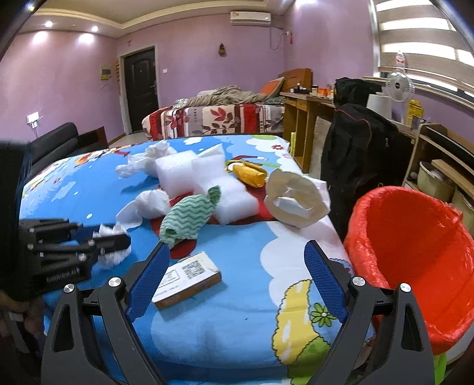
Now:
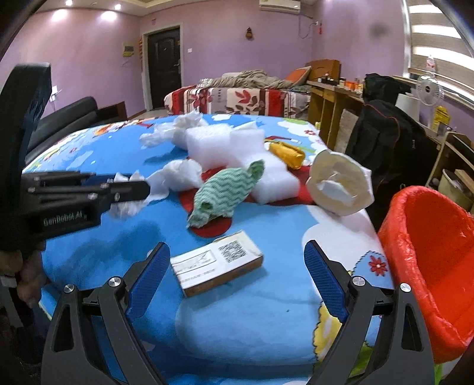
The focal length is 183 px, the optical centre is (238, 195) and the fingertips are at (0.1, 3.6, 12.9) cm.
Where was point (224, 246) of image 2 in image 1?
[186, 266]
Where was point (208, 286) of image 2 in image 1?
[175, 300]
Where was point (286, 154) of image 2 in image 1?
[247, 174]
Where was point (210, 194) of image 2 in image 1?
[173, 221]
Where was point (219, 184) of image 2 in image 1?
[181, 211]
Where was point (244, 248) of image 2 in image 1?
[203, 266]
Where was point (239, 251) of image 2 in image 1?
[199, 269]
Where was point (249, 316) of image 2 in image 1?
[211, 325]
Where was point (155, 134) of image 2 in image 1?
[129, 165]
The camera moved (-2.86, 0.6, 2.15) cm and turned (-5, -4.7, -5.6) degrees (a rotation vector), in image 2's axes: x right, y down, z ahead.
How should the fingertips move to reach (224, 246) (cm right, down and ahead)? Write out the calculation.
Match in image 1: (186, 266)
Lens distortion: too large to triangulate
Depth: about 14.0 cm
Right of the camera = (x - centre x) * depth / focal length = (224 - 238) * 14.0 / 183 = -1.1 cm
Down from the camera = (y - centre y) * depth / focal length = (246 - 195) * 14.0 / 183 = 3.9 cm
From the fingertips = (right, down, depth) - fingertips = (-1.1, 3.9, 14.0) - (0.1, 3.6, 12.9) = (-1.2, 0.3, 1.1) cm
If I closed now, would that point be between the fingertips? maybe
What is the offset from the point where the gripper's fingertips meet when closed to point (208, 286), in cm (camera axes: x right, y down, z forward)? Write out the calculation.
Match in image 1: (175, 300)
Lens distortion: too large to triangulate
Depth: about 12.1 cm
Right of the camera: about -2.2 cm
Down from the camera: about 6.7 cm
From the fingertips = (right, down, depth) - fingertips = (-2.2, 6.7, 12.1) - (0.1, 3.6, 12.9) = (-2.3, 3.1, -0.8) cm
If I closed now, would that point be between the fingertips? no
